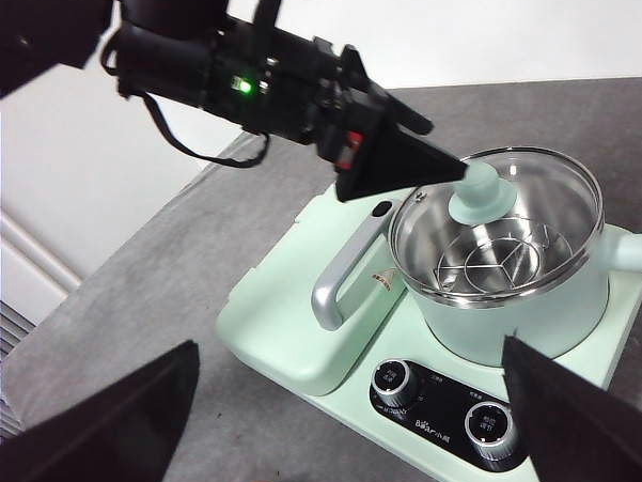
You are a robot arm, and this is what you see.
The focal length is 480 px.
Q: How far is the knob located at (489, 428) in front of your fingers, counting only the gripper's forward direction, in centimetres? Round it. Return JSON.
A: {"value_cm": 16}
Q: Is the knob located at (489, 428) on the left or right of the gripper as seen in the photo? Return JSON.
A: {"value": "right"}
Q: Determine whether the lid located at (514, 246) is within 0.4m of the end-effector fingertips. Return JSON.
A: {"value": true}
